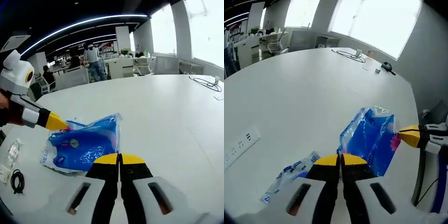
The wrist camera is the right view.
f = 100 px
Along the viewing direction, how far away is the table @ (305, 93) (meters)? 0.401m.
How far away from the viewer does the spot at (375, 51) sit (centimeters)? 117.2cm.
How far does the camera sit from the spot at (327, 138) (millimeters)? 297mm.
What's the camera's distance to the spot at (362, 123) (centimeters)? 15.6cm.
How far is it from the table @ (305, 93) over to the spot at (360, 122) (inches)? 12.3in.
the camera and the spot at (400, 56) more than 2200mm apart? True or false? False.
